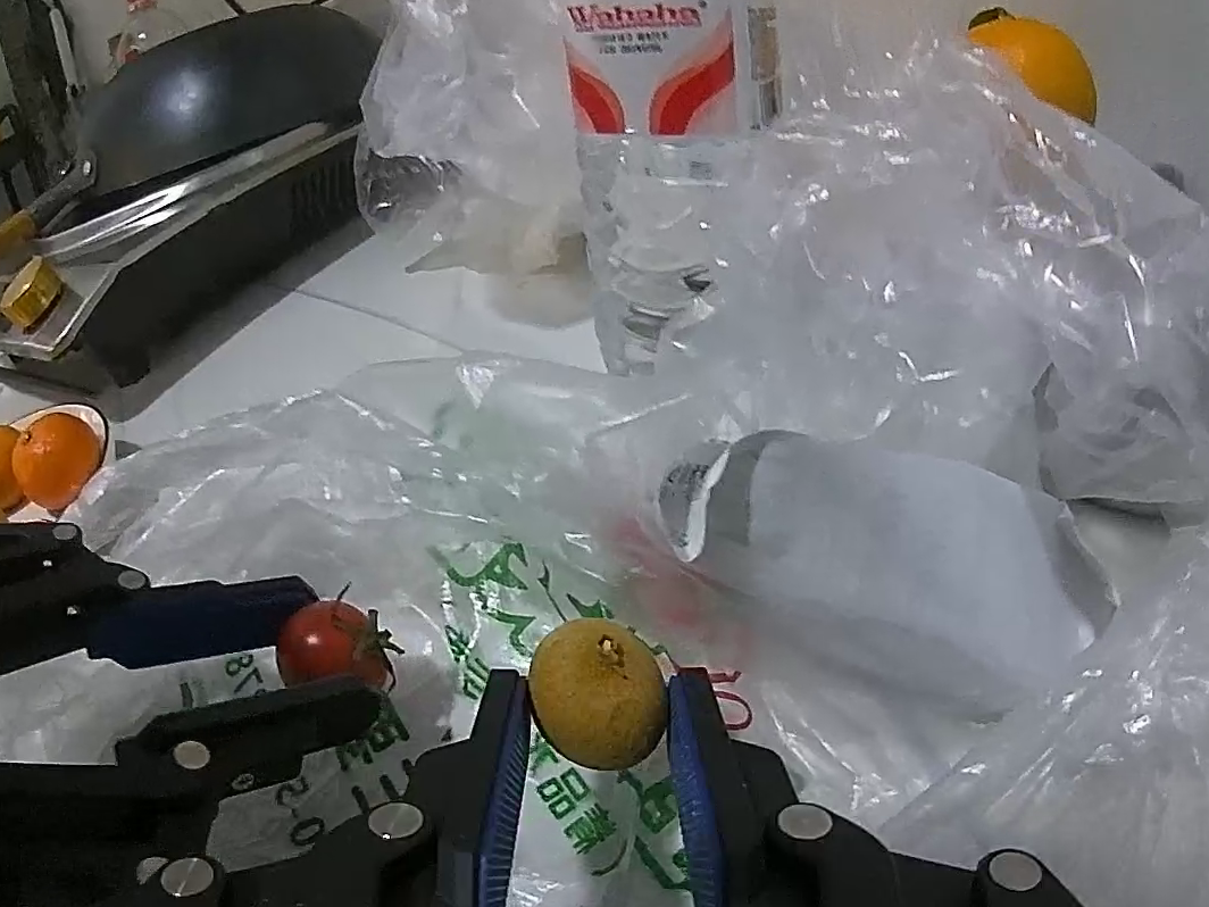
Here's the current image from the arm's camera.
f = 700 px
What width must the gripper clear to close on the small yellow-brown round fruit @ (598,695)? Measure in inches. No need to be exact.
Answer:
approx. 1 inch
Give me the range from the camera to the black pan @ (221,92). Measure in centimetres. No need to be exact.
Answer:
approx. 37 centimetres
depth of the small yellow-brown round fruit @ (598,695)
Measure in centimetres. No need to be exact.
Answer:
approx. 11 centimetres
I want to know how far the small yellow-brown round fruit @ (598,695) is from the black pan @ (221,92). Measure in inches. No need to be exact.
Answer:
approx. 19 inches
